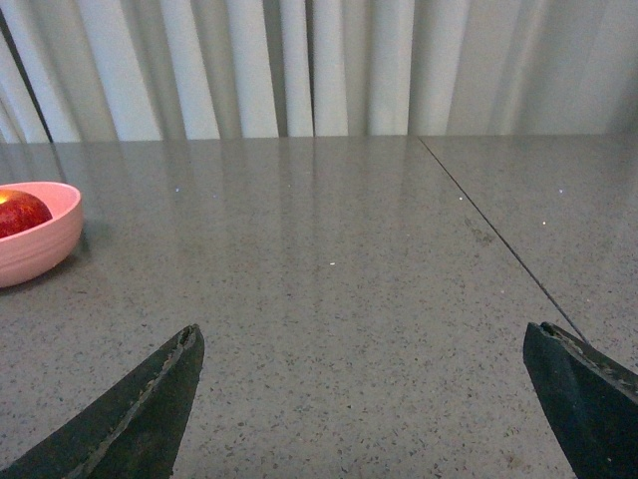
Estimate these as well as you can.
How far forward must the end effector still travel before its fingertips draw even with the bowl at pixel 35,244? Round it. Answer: 19 cm along the approach axis.
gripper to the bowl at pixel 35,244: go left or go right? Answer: Confirmed: left.
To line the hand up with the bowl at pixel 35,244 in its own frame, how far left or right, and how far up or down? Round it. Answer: The gripper should go 23 cm to the left and 9 cm down.
